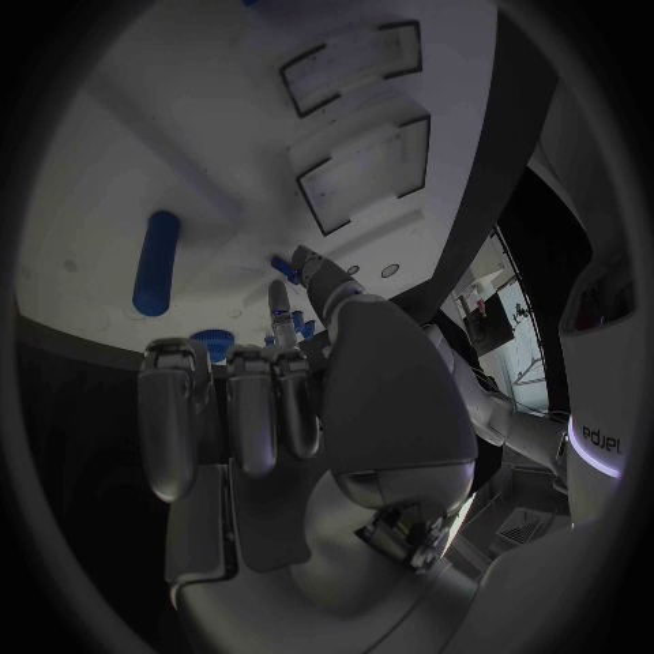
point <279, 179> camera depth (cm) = 8.5
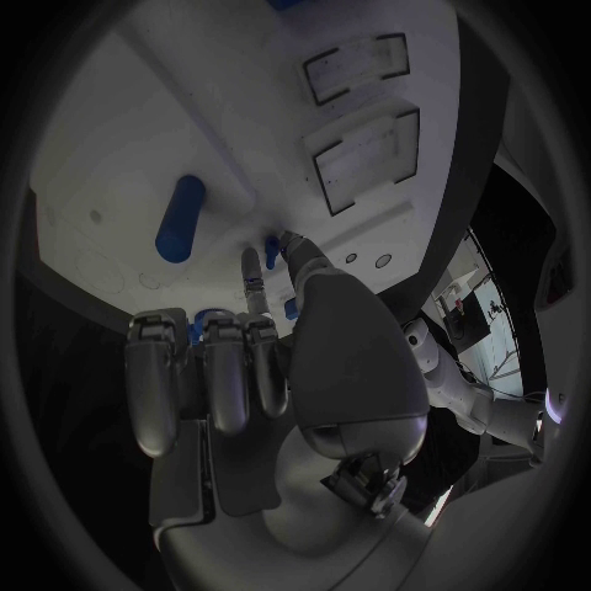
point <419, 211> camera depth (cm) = 13.4
